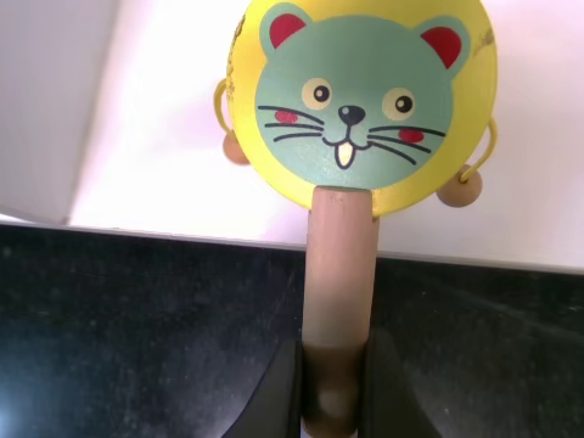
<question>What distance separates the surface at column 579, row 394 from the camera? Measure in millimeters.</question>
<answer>190 millimeters.</answer>
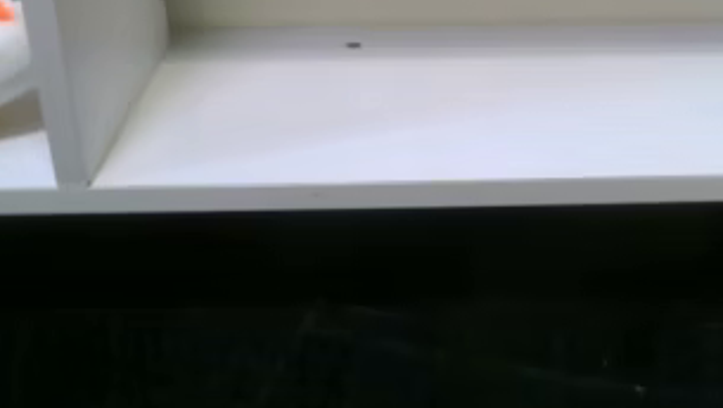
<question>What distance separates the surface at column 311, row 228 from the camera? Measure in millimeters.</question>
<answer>444 millimeters.</answer>
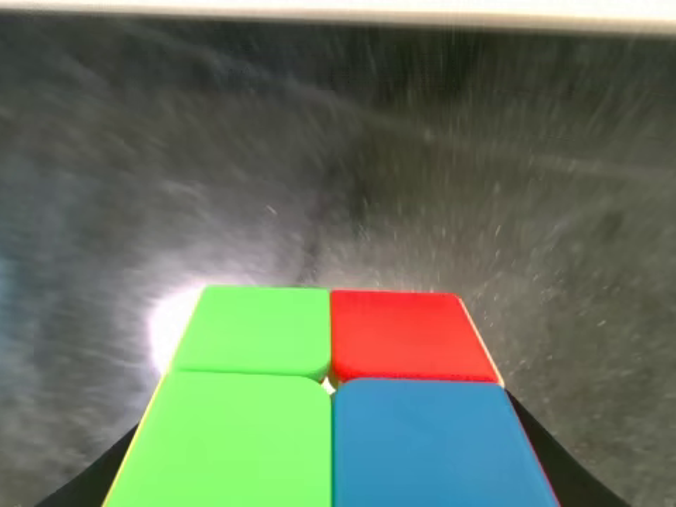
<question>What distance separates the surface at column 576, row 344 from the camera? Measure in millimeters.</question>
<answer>240 millimeters.</answer>
